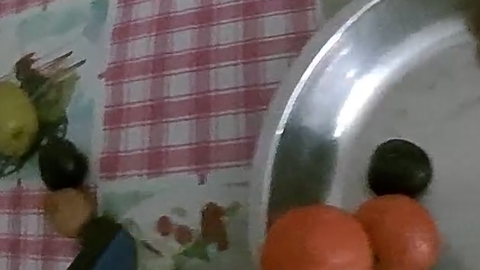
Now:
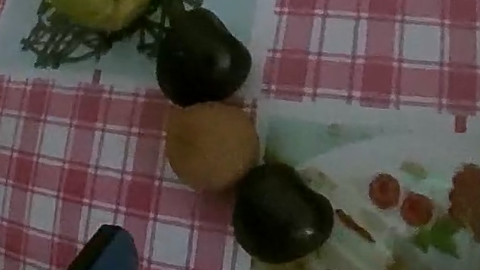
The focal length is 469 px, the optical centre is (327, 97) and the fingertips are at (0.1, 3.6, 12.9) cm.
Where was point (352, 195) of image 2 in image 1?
[149, 231]
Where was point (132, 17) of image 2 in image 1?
[29, 145]
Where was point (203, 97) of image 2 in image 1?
[64, 186]
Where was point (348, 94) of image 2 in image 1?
[141, 172]
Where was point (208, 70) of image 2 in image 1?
[63, 171]
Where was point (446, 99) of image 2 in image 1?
[194, 165]
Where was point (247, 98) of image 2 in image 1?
[91, 183]
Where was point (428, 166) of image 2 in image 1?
[187, 208]
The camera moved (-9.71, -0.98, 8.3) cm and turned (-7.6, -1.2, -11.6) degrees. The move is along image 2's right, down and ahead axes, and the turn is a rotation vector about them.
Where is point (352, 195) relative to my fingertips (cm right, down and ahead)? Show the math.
Match in image 1: (149, 231)
Lens distortion: too large to triangulate
Depth by eye ≈ 13.2 cm
Right of the camera = (x - centre x) · depth / focal length = (352 - 327) · 13.2 / 469 = 0.7 cm
Down from the camera = (y - centre y) · depth / focal length = (195 - 97) · 13.2 / 469 = 2.8 cm
Offset = (right, down, depth) - fingertips = (0.7, 2.8, 13.2) - (0.1, 3.6, 12.9) = (0.6, -0.8, 0.3) cm
Between the fingers? yes
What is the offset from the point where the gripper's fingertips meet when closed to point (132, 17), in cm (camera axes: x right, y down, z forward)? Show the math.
Match in image 1: (29, 145)
Lens distortion: too large to triangulate
Depth by eye ≈ 13.9 cm
Right of the camera ≈ -6.2 cm
Down from the camera ≈ -2.6 cm
Offset = (right, down, depth) - fingertips = (-6.2, -2.6, 13.9) - (0.1, 3.6, 12.9) = (-6.3, -6.2, 1.0) cm
Between the fingers? no
